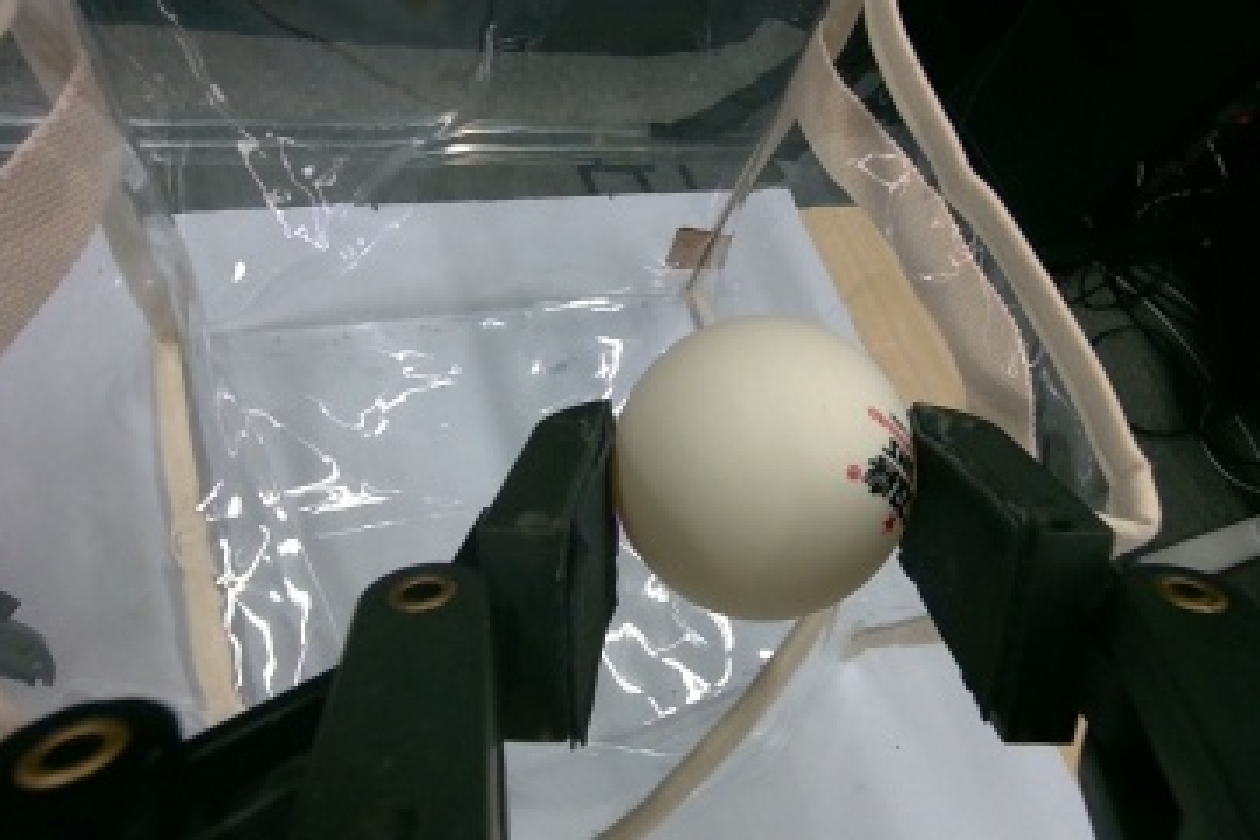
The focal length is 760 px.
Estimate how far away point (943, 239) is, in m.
0.232
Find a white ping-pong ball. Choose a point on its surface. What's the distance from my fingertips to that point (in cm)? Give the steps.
Where the fingertips would meet: at (758, 463), depth ≈ 11.2 cm
White ping-pong ball: at (764, 463), depth ≈ 8.0 cm
Forward = object depth − fingertip depth = 8.0 − 11.2 = -3.2 cm
Right of the fingertips ≈ -0.2 cm
Down from the fingertips ≈ -0.2 cm
Total distance = √(forward² + right² + down²) = √((-3.2)² + (-0.2)² + (-0.2)²) = 3.2 cm
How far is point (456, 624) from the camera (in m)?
0.063
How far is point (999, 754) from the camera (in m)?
0.350
